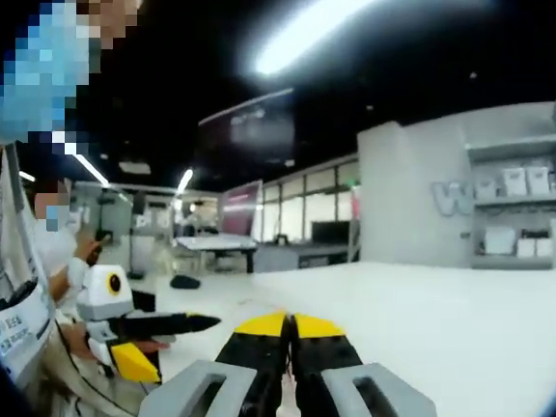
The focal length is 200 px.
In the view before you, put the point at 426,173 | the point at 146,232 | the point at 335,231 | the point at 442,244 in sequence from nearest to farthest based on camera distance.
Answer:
the point at 442,244, the point at 426,173, the point at 335,231, the point at 146,232

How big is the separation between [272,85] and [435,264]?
310.9 centimetres

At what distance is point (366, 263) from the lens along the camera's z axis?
1.199m

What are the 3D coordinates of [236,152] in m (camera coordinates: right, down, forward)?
(-0.180, -0.245, 0.865)

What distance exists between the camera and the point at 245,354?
0.201ft

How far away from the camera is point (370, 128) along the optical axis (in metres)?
2.915

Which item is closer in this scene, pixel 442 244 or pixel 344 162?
pixel 442 244

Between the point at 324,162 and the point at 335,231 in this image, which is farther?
the point at 324,162

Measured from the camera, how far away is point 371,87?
83.22 inches

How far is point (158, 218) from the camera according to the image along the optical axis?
495.5 cm

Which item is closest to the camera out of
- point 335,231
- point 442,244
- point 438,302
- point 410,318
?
point 410,318

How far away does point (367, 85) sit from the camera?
2105 millimetres

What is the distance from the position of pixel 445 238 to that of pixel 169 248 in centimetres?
563.3

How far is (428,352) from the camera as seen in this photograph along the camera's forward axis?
18.4cm

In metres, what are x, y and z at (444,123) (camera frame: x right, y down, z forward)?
(2.316, -1.250, 1.973)

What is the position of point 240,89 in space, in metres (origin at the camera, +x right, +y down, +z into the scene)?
(-0.496, -1.574, 2.335)

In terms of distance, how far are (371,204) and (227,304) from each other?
2815 mm

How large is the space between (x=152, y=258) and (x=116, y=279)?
3.626 meters

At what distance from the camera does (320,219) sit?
4389 millimetres

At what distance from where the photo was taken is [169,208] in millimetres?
5163

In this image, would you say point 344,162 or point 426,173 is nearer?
point 426,173

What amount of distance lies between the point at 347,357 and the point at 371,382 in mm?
17

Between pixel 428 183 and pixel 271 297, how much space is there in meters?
2.695
